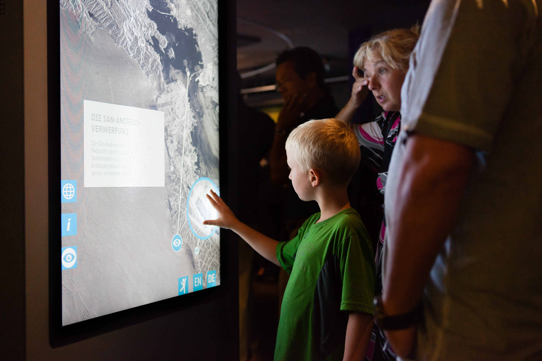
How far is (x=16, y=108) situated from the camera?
0.72 m

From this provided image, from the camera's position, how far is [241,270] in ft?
5.85

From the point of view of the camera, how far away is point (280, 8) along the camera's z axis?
167 cm

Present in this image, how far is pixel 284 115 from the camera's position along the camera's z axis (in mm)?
1708

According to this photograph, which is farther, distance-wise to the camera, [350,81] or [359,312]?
[350,81]

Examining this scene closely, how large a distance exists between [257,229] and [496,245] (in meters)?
1.35

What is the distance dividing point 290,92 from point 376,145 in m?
0.53

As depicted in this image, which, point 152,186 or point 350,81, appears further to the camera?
point 350,81

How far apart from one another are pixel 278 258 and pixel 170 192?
1.32ft

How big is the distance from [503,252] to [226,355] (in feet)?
3.30

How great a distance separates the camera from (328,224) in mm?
1014

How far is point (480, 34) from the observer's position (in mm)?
448

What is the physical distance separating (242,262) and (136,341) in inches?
34.5

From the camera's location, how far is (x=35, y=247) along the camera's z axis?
0.72m

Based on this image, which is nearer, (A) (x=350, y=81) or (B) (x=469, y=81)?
(B) (x=469, y=81)

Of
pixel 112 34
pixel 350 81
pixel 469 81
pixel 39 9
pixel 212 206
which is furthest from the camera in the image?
pixel 350 81

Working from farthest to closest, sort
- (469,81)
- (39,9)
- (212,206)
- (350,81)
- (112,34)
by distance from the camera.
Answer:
(350,81), (212,206), (112,34), (39,9), (469,81)

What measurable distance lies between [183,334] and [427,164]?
896 mm

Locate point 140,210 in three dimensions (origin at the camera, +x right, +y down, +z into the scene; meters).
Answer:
(-0.33, 0.08, 0.93)

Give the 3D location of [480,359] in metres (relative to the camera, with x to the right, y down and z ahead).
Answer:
(0.28, 0.24, 0.48)

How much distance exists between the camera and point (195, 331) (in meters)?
1.11

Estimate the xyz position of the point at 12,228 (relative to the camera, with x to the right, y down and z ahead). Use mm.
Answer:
(-514, 96, 721)

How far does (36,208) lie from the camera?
2.36ft
